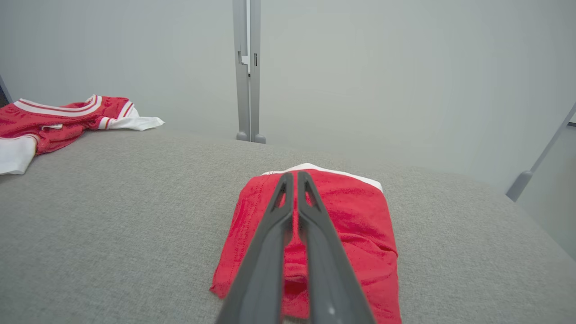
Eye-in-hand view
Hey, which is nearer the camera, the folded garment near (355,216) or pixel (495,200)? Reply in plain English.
Between the folded garment near (355,216) and pixel (495,200), the lens is nearest to the folded garment near (355,216).
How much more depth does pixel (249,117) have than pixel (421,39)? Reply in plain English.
Seen from the camera, pixel (249,117) lies further off than pixel (421,39) by about 19.0 centimetres.
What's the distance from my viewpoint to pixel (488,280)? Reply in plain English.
The range from the camera to pixel (488,280) is 22.2 centimetres.
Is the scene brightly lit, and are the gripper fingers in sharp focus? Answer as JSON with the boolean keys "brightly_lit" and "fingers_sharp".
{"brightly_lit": true, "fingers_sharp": false}
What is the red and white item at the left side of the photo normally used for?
It is a piece of clothing, normally worn on the body.
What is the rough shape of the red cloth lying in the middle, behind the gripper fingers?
It is roughly rectangular, with slightly uneven edges.
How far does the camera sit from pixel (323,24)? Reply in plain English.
Looking through the camera, pixel (323,24) is about 60.5 centimetres away.
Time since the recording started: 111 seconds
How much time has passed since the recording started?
111 seconds have passed since the recording started.
